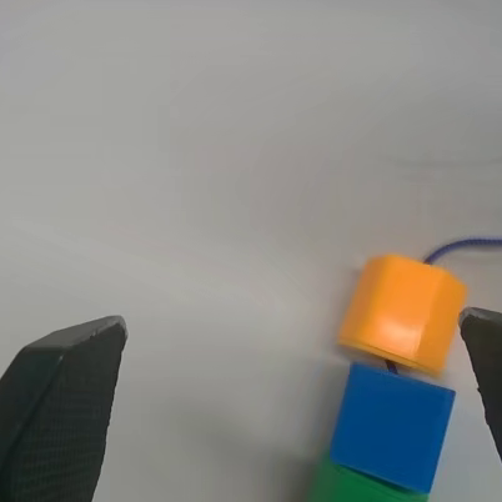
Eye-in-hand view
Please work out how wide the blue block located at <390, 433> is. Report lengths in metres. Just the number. 0.035
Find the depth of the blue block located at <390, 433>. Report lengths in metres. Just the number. 0.160
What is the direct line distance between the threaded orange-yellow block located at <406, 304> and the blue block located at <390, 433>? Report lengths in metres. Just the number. 0.047
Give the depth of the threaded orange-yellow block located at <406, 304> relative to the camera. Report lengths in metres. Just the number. 0.178
